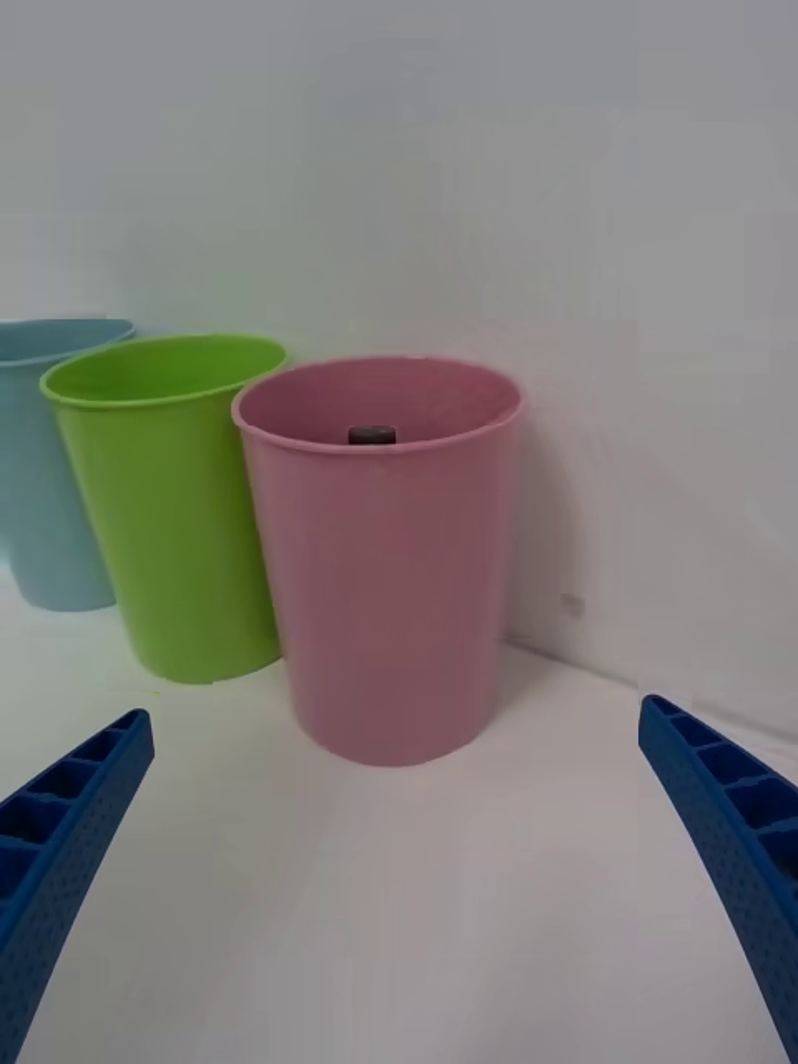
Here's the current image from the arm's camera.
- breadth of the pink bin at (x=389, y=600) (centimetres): 14.1
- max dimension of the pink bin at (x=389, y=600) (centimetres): 26.5
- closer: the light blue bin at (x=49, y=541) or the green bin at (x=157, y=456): green bin
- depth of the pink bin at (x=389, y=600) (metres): 0.353
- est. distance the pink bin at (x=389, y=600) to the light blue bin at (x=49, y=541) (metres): 0.340
